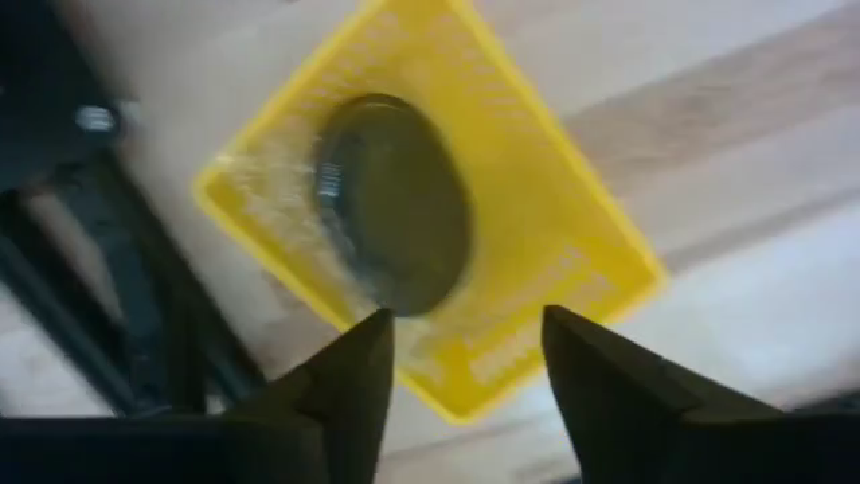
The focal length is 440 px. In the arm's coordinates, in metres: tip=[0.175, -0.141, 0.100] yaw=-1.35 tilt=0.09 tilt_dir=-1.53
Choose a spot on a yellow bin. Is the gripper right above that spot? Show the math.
Yellow bin: pixel (559, 249)
Going straight down, the gripper lands at: (434, 205)
Offset right in the image ≈ 0.063 m
Offset up in the image ≈ -0.024 m
Image right, in the arm's axes = (cos(yaw), sin(yaw)) = (cos(-1.35), sin(-1.35)) = (0.219, -0.976)
Image up, in the arm's axes = (-sin(yaw), cos(yaw)) = (0.976, 0.219)
Move = offset right × image right + offset up × image up = 0.063 × (0.219, -0.976) + (-0.024) × (0.976, 0.219) = (-0.010, -0.067) m
Target = tip + move = (0.175, -0.141) + (-0.010, -0.067) = (0.165, -0.208) m
Distance to move = √((-0.010)² + (-0.067)²) = 0.068 m
Lined up (within 0.02 m)? 0.068 ≥ 0.02, so no
